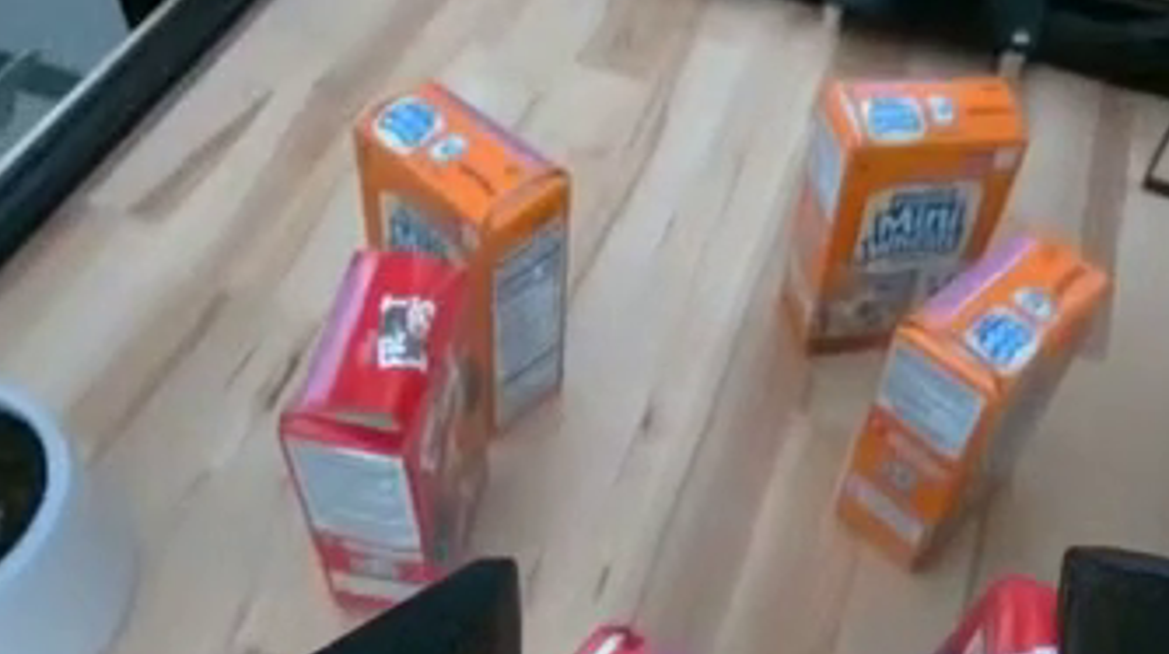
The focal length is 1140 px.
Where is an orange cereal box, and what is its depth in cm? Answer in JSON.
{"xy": [467, 201], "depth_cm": 39.1}
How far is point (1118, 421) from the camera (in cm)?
51.7
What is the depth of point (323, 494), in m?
0.361
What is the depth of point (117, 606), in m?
0.411
